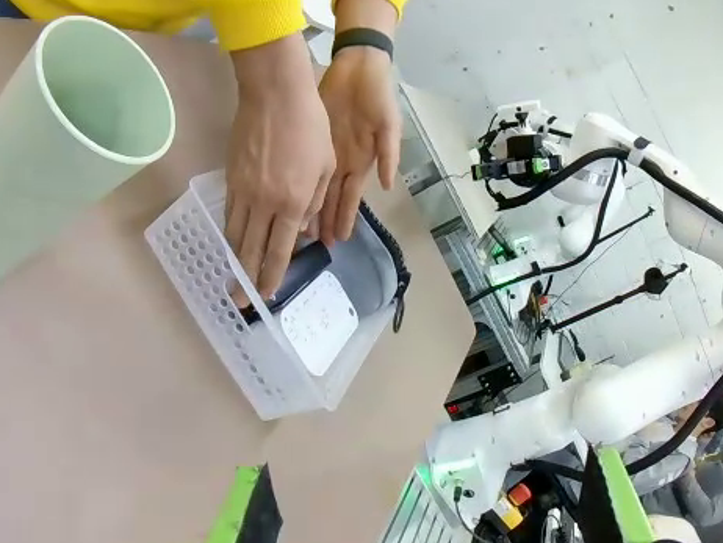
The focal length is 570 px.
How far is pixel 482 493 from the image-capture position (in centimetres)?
97.7

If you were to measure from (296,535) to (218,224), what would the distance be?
27.7cm

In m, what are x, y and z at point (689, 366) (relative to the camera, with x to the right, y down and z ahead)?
(0.520, 0.147, 0.788)

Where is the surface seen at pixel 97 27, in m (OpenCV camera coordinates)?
(-0.135, -0.126, 0.251)

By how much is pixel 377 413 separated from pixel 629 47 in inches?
115.33

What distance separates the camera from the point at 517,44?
3029mm

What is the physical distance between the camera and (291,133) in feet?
1.295

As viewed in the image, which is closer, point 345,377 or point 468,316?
point 345,377

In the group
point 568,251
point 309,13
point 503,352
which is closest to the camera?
point 309,13

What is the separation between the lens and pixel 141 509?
0.341m

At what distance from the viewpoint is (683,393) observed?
0.787 metres

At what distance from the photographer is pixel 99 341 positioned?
373 mm

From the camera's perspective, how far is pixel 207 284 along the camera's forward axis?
0.447 meters

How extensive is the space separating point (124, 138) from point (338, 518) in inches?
15.76

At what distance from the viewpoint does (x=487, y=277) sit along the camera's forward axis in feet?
6.558

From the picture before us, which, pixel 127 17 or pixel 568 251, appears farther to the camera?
pixel 568 251

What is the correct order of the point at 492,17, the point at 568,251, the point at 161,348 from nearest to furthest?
the point at 161,348
the point at 568,251
the point at 492,17

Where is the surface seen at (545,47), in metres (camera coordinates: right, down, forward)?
(1.038, -1.294, 2.967)

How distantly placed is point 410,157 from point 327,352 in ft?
5.838

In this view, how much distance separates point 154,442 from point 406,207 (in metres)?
0.756

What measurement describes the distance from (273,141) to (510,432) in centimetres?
75.1

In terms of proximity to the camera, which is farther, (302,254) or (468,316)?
(468,316)

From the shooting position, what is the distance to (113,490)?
0.330 metres
